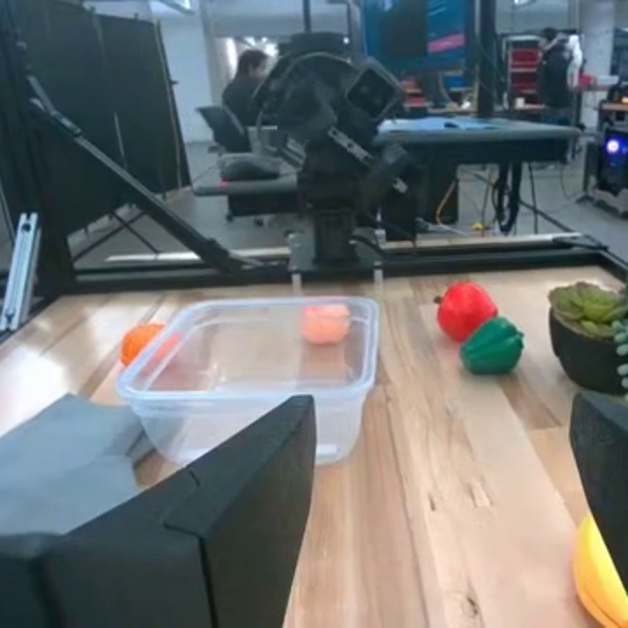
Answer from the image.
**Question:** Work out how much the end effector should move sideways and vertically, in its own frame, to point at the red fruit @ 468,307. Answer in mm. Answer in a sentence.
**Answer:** The gripper should go 62 mm to the right and 129 mm down.

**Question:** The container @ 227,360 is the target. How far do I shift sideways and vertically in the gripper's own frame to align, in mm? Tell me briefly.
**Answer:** It's 162 mm to the left and 162 mm down.

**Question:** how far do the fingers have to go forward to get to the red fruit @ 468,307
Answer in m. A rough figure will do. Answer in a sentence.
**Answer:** Counting only the direction the gripper points, the red fruit @ 468,307 is ahead of the jaw tips by 0.42 m.

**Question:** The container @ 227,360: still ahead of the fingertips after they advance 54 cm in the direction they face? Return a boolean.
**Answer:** false

